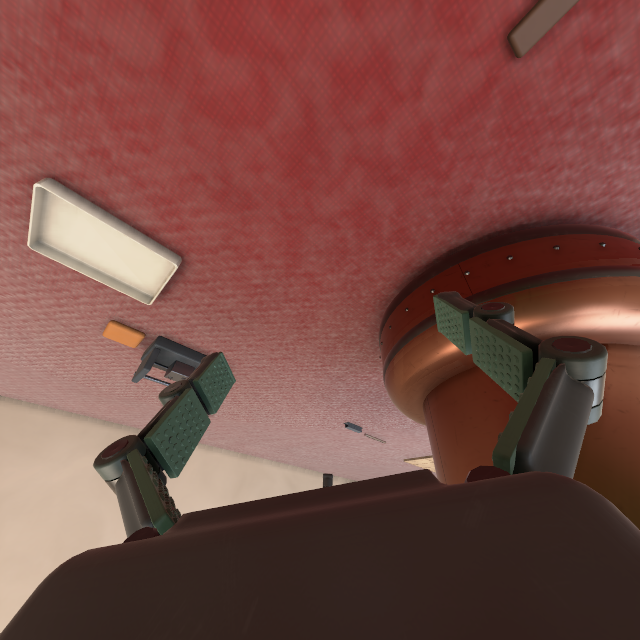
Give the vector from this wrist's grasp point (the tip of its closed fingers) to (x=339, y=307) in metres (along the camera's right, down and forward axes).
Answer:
(0.041, -0.043, 0.444)

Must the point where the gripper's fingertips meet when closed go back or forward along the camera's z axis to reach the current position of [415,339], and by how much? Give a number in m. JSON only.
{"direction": "forward", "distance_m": 0.276}

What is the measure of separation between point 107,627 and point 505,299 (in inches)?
17.26

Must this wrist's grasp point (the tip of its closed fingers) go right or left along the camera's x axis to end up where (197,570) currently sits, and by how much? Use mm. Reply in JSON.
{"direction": "left", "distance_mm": 23}

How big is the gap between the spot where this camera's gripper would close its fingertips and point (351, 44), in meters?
0.338

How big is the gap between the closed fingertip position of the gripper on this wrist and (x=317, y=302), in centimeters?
43.8

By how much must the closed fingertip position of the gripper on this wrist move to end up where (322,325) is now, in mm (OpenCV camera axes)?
(2, 1, 500)

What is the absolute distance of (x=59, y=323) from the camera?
0.719 meters

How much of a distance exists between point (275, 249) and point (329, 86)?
0.833 ft

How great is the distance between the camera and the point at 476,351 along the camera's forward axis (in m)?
0.121

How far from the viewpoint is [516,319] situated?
0.349 metres

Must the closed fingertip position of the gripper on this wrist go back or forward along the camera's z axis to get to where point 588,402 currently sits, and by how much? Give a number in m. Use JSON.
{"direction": "back", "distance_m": 0.095}

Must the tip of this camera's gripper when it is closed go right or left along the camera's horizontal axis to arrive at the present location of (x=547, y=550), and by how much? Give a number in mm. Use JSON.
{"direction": "right", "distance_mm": 21}

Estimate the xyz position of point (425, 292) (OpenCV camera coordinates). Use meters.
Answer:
(0.189, -0.049, 0.466)

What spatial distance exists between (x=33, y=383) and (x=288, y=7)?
148.3cm

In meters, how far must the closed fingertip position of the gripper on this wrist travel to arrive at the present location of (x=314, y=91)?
0.327

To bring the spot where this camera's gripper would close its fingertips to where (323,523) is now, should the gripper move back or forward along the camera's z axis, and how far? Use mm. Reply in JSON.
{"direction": "back", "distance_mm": 130}

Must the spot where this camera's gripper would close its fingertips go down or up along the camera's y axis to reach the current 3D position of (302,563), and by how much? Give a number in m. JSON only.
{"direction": "down", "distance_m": 0.019}

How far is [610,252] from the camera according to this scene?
359mm

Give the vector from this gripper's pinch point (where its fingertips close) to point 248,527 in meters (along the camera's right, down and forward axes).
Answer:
(-0.017, 0.021, -0.127)
